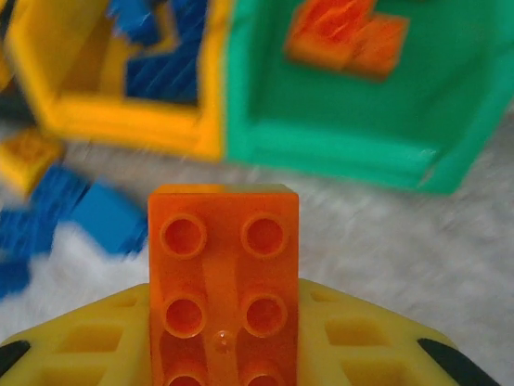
Would the part of the green container @ 412,131 be in the half of this photo touching the neighbouring image if the neighbour went on the left?
1) yes 2) no
2
For someone facing the camera, would it be right to tell them the blue lego @ 104,213 is on their right compared to the red-orange lego @ 224,241?
1) yes 2) no
1
Where, right or left, would the green container @ 412,131 be in a top-bottom flipped copy of the picture?
1) left 2) right
2
If the camera wanted to lean toward the yellow-orange bin @ 63,49, which way would it lean, right or left?
1) left 2) right
1
If I exchange the positions of the red-orange lego @ 224,241 and the blue lego @ 104,213, which way does the red-orange lego @ 224,241 travel in this photo, left or right?
1) left 2) right
1
Moving at the same steady speed straight from the camera, which could the gripper reach last, the blue lego @ 104,213 or the red-orange lego @ 224,241?
1) the blue lego 2) the red-orange lego
1
